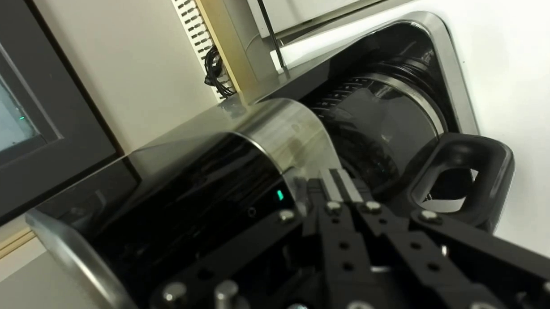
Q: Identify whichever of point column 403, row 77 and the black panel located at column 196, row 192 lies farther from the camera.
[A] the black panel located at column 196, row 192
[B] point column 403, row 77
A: [B] point column 403, row 77
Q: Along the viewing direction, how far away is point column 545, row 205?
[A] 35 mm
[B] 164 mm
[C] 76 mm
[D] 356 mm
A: [D] 356 mm
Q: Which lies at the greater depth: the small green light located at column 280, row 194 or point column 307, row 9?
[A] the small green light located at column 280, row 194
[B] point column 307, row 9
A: [B] point column 307, row 9
